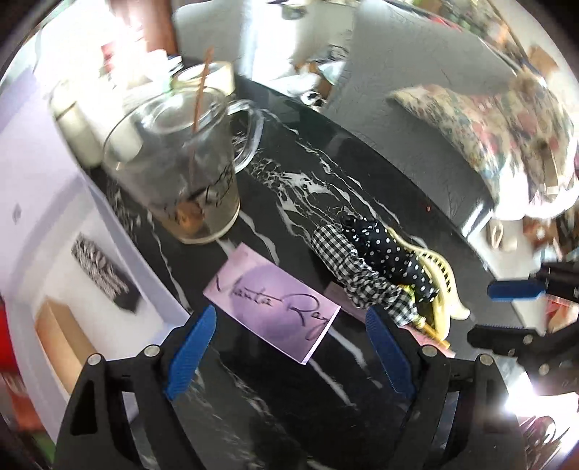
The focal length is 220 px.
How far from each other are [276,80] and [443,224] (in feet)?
5.786

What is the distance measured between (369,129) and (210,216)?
0.368 metres

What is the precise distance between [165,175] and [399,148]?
389 mm

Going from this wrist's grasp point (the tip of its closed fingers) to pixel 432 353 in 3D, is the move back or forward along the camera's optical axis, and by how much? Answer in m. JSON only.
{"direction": "back", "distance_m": 0.065}

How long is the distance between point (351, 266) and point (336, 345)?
63mm

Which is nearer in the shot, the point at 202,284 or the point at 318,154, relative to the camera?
the point at 202,284

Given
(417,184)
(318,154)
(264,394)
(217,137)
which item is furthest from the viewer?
(417,184)

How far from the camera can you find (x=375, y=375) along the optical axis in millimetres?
143

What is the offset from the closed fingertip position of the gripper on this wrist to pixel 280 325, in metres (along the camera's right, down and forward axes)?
(-0.005, 0.026, 0.029)

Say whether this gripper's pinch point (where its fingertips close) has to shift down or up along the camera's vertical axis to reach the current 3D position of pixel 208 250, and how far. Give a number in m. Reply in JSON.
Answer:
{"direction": "up", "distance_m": 0.030}

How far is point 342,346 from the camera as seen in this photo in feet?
0.506

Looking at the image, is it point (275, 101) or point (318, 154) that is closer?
point (318, 154)

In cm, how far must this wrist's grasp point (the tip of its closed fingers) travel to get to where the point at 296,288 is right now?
4.1

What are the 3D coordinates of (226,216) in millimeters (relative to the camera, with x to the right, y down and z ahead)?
(-50, -23, 173)

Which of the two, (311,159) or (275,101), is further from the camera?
(275,101)

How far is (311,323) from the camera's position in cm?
16.0

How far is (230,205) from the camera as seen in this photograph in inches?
6.66

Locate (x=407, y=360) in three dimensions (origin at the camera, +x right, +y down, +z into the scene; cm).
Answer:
(4.4, 4.3, 6.5)

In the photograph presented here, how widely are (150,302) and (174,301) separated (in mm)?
25

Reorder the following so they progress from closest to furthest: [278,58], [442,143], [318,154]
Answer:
[318,154] < [442,143] < [278,58]

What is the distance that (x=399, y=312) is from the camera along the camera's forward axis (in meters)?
0.120

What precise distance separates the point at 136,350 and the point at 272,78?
6.326 feet

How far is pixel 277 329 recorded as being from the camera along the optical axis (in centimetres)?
15.8

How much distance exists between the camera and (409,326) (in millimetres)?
148

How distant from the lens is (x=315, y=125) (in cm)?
26.1

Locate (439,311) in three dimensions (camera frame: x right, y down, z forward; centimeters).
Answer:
(12.8, 5.6, 15.0)

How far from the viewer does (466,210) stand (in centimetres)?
29.2
